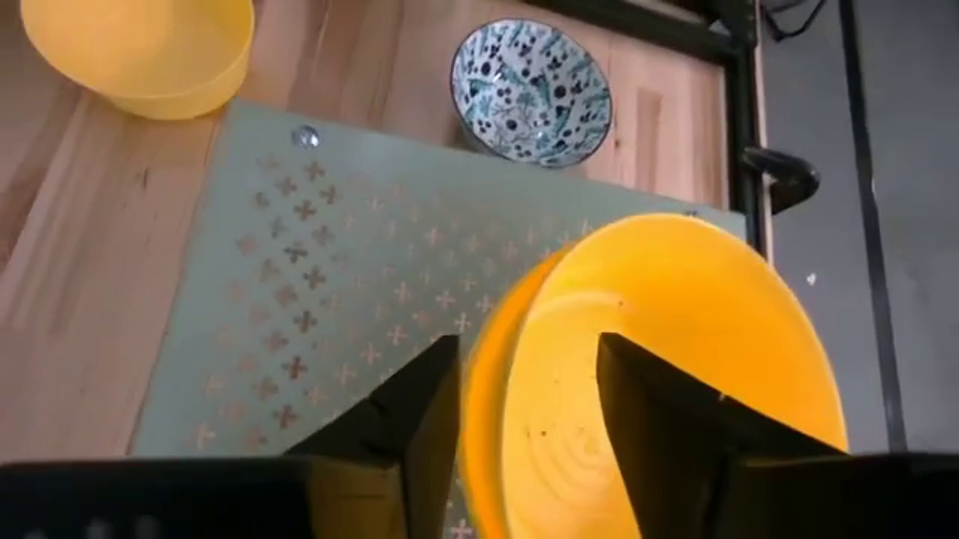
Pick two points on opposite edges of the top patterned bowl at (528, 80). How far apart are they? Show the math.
Real size ≈ 11.6 cm
Edges: (453, 93), (609, 93)
Apparent size = 609 - 453 = 156 px
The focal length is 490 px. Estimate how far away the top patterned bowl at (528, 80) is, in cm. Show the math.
Depth = focal length * real size / apparent size = 490 * 11.6 / 156 = 36.4 cm
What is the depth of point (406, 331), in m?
0.177
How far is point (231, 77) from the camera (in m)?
0.303
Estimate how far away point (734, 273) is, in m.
0.158
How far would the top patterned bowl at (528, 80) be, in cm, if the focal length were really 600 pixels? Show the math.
Depth = focal length * real size / apparent size = 600 * 11.6 / 156 = 44.6 cm
